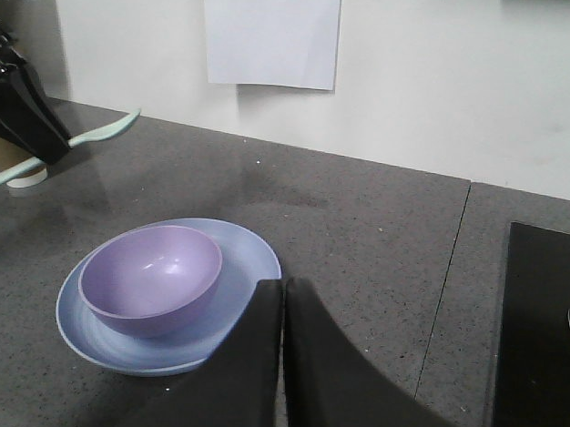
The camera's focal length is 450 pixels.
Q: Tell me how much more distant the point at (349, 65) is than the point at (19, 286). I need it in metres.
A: 0.187
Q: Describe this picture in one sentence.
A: A purple bowl sits on a light blue plate on a dark speckled counter, with a white wall behind, a black surface at the right, and dark gripper parts reaching into view.
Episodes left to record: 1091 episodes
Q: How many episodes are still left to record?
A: 1091 episodes
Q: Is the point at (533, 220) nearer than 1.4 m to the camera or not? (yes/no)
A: yes
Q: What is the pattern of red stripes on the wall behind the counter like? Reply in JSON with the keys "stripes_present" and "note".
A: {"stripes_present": false, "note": "The wall has no red stripes; it is plain white."}
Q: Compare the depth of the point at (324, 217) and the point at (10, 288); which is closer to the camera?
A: point at (10, 288)
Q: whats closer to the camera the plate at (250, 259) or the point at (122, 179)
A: plate at (250, 259)
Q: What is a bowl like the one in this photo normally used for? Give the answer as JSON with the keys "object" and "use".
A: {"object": "bowl", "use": "holding or serving food"}
